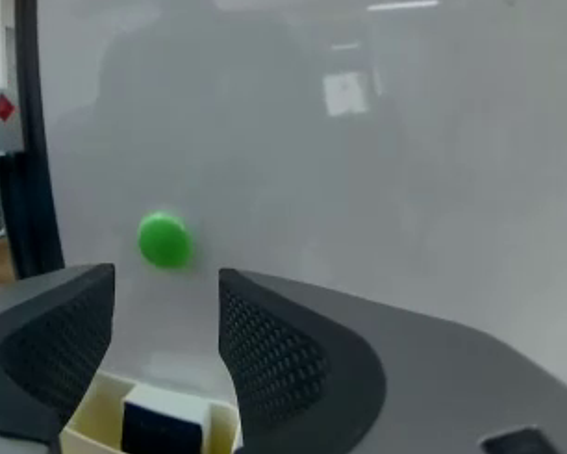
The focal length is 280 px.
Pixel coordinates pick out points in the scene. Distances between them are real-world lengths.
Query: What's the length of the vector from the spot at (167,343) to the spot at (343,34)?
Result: roughly 22 centimeters
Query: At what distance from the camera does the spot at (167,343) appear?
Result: That's 19 centimeters.
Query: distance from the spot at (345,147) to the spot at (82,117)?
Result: That's roughly 16 centimeters.
